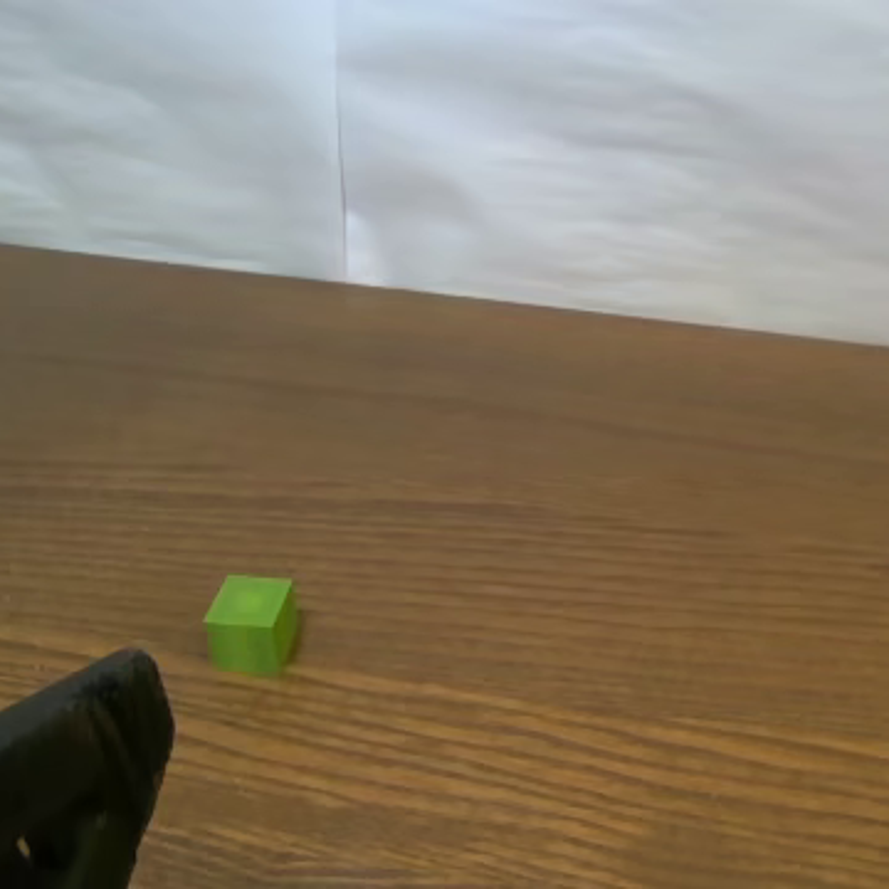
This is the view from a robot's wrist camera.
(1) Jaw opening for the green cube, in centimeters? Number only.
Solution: 3.3
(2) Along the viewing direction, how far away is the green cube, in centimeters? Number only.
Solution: 30.9
